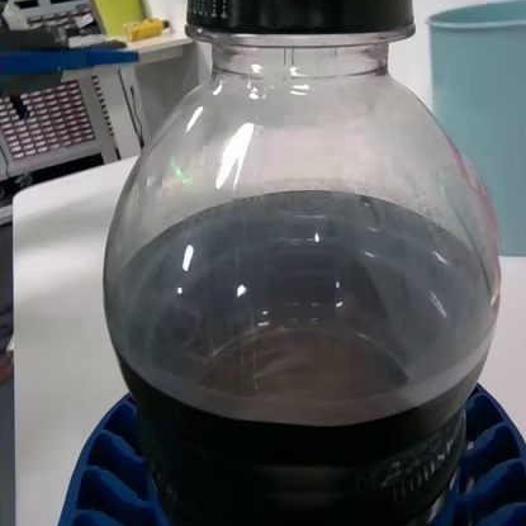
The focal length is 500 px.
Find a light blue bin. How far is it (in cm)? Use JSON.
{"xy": [516, 93], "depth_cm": 41.9}
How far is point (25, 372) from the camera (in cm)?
43.1
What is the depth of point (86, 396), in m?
0.40
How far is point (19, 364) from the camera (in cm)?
44.1
